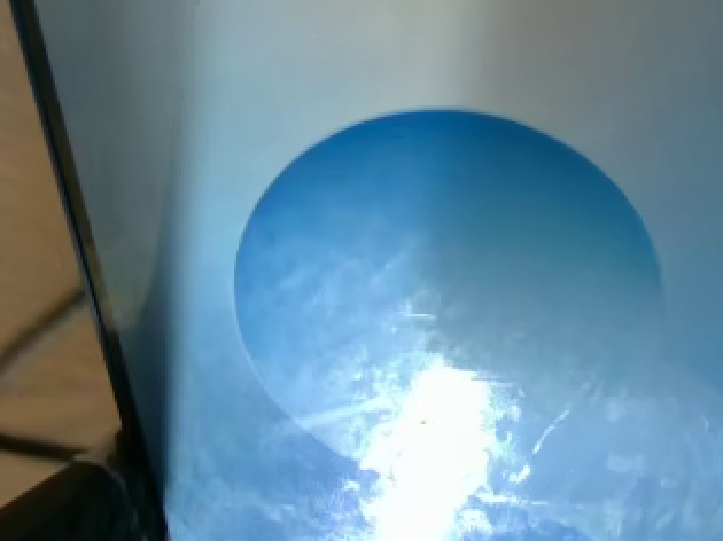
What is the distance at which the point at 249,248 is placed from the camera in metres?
0.078

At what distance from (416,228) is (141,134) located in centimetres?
2.8

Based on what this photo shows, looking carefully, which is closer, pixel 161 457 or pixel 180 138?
pixel 180 138

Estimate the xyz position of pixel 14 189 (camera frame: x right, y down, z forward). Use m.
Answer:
(-0.081, -0.020, 0.188)

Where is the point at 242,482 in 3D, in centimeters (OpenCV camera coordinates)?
(-1.4, 2.5, 9.4)

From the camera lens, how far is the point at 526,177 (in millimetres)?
70

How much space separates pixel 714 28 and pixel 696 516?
0.182ft

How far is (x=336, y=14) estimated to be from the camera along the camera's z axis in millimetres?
65

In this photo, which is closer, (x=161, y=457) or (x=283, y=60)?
(x=283, y=60)

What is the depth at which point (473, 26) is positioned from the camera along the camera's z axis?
6.4 centimetres

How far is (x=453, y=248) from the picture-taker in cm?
7.4

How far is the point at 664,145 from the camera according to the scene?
6.6cm

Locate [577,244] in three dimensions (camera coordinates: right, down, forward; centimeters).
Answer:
(2.1, -0.3, 7.2)

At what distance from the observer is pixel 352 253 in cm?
7.6

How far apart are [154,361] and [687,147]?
0.061m

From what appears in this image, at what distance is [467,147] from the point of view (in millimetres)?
69

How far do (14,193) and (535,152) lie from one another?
155 mm

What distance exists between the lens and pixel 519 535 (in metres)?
0.089

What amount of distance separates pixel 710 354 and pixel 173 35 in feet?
0.202

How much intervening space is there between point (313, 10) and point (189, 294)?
33mm
